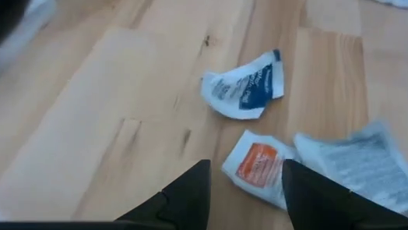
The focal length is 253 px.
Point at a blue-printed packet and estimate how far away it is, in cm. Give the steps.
Position in the image: (244, 84)
Endpoints: (208, 104), (282, 77)
Span in the image = sqrt((282 - 208)^2 + (104 - 77)^2) = 79 px
True span ≈ 4.5 cm
Distance from the camera = focal length * true span / span in the image = 253 * 4.5 / 79 = 14.4 cm
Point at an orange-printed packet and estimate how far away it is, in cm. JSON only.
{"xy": [256, 164], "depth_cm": 12.1}
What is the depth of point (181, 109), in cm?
13.9
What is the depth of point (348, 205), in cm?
6.6
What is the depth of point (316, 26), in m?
0.17
